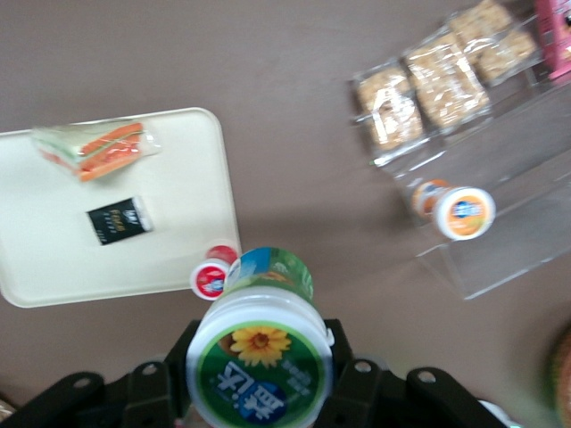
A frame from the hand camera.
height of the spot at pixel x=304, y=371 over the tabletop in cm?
40.1
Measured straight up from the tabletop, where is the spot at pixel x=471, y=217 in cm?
17.0
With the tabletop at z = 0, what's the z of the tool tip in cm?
36.7
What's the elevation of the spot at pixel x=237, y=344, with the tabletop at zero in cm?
40.0
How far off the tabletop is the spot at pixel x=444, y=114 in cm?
4.8
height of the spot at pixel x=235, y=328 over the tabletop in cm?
40.0
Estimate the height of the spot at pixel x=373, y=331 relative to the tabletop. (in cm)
0.0
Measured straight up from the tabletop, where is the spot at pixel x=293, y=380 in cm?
40.1
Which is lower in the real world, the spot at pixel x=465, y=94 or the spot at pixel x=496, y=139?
spot at pixel x=496, y=139
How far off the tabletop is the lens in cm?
50.7
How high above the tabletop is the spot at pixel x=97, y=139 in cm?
8.0
